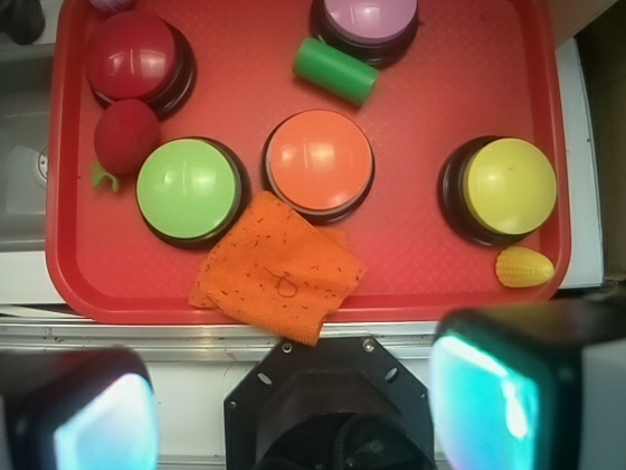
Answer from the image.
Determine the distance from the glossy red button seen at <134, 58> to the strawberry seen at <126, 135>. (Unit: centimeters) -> approximately 5.8 cm
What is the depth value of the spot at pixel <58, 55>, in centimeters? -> approximately 27.1 cm
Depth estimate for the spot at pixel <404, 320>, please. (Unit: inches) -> approximately 10.9 in
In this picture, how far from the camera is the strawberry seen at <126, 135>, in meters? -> approximately 0.244 m
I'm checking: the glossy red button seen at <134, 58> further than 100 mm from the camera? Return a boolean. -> true
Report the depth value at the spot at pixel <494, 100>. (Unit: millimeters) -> approximately 306 mm
